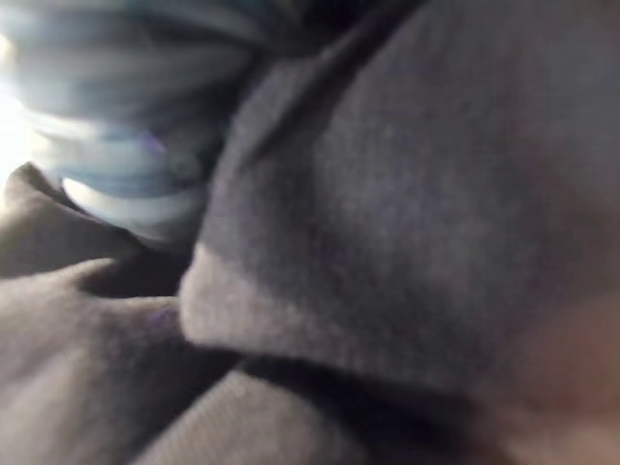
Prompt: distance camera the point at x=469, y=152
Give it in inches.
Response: approximately 1.7 in

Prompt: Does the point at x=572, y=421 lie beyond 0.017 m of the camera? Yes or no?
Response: yes

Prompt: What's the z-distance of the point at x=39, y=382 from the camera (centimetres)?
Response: approximately 5.1 cm

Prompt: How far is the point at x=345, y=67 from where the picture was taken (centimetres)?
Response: approximately 4.9 cm

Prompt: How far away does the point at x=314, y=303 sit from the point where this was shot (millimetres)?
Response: approximately 48 mm

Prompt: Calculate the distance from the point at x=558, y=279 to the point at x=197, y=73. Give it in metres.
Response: approximately 0.063 m

